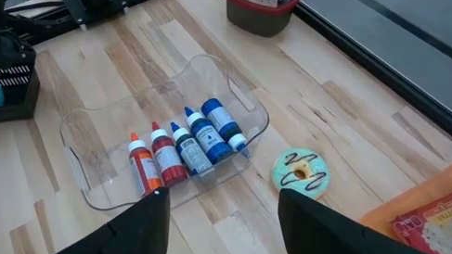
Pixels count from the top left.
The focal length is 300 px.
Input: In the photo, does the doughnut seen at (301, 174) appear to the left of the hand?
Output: No
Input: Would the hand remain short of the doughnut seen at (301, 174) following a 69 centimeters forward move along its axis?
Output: No
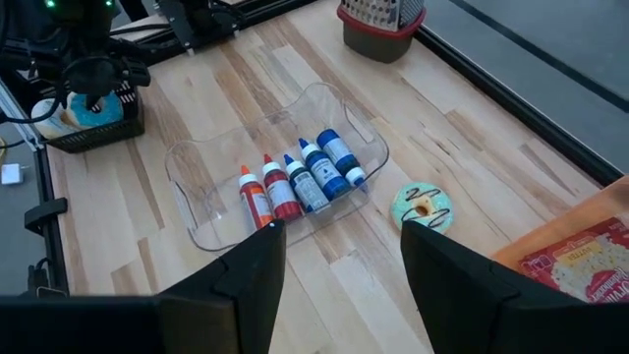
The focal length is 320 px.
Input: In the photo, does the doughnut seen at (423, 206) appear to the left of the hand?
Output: No
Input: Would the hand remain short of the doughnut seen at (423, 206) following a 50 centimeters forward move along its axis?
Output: No
